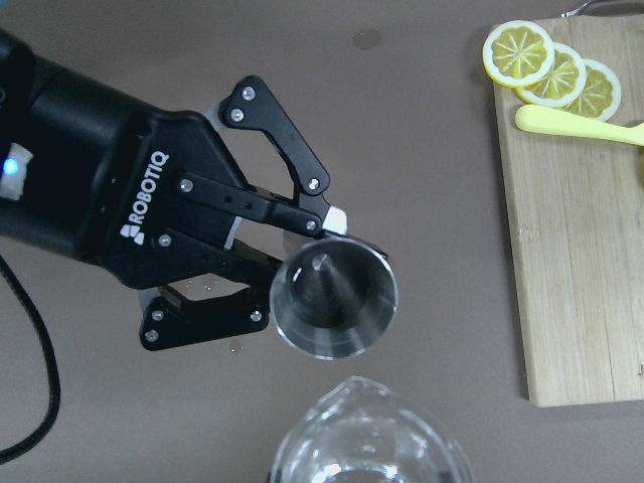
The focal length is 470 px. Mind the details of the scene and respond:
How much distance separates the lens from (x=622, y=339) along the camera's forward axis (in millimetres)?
382

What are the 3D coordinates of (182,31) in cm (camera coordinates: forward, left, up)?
(43.7, 13.2, 19.6)

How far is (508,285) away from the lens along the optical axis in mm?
406

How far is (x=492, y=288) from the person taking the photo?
0.407m

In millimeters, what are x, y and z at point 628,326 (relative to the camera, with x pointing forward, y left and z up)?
(382, -251, -71)

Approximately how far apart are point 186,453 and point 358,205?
269 mm

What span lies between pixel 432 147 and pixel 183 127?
0.274m

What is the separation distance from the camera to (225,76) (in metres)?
0.432

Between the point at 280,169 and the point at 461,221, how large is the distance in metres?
0.169

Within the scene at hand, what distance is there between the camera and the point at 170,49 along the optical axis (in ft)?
1.434

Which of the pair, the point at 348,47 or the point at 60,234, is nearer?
the point at 60,234

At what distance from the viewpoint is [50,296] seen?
42.9 cm

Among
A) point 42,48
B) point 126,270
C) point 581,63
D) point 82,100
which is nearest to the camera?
point 82,100

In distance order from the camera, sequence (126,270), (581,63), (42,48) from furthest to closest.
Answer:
(42,48) > (581,63) > (126,270)

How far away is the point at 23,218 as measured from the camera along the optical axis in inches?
7.03

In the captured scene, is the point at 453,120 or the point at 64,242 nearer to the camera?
the point at 64,242

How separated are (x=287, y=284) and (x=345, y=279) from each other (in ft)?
0.093

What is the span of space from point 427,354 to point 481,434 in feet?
0.266

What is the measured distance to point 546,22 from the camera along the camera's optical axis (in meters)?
0.400

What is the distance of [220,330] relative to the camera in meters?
0.218

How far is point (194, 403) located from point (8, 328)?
0.617 ft

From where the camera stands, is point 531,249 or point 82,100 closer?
point 82,100

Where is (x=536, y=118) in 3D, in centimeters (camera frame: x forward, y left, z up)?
(38.5, -17.7, 10.1)
